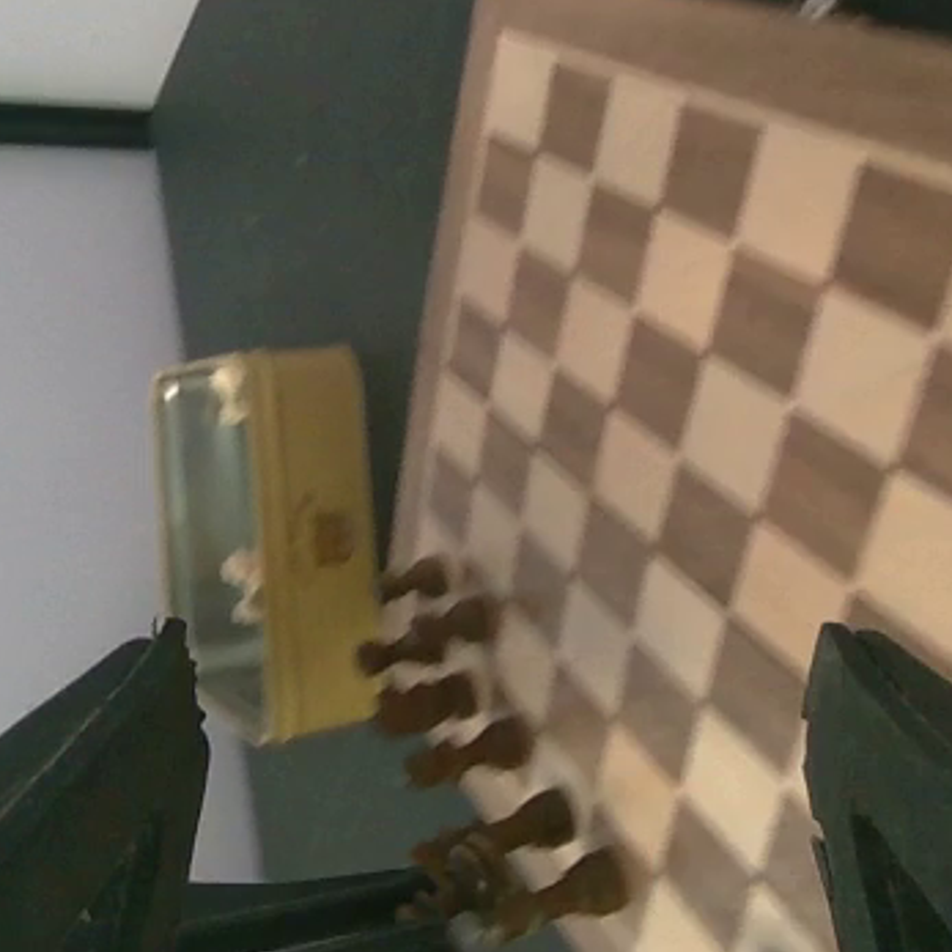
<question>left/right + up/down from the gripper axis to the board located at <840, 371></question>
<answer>Right by 3.0 inches / down by 1.7 inches</answer>
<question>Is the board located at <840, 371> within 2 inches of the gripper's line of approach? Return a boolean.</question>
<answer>False</answer>
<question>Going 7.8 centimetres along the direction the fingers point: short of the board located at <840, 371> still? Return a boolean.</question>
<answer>True</answer>
